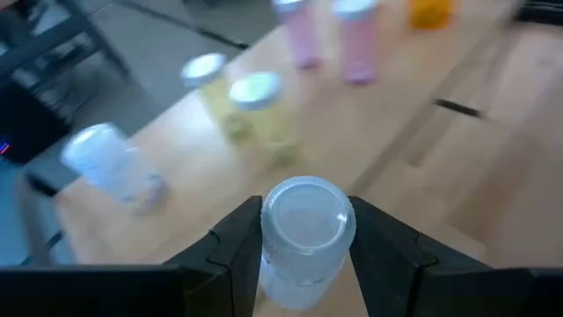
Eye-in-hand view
<question>When the wrist drifts right in the image from above the white cap at (x=257, y=89), is it going toward or away from the pink bottle at (x=358, y=26)?</question>
<answer>toward</answer>
<question>Scanning the image like a line of Arabic text, which would you come to first, the white cap at (x=257, y=89) or the pink bottle at (x=358, y=26)?</question>
<answer>the pink bottle</answer>
